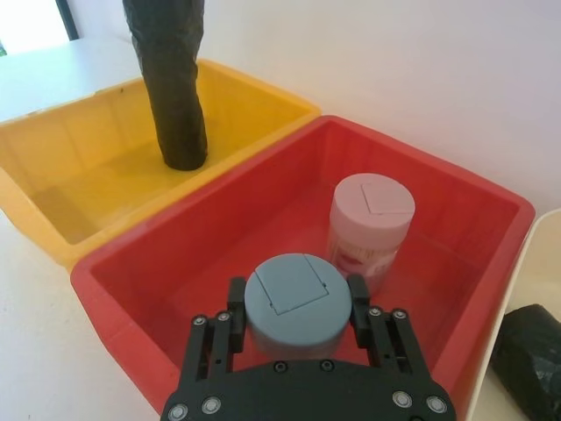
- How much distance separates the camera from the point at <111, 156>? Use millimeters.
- 354 millimeters.
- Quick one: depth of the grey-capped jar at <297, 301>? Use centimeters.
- 15.7 centimeters.
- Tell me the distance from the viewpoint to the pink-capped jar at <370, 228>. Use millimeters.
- 192 millimeters.
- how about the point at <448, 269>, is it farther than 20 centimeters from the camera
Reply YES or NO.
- YES.
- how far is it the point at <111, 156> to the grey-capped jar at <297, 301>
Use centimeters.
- 28.6 centimeters.
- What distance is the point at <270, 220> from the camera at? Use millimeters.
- 298 millimeters.
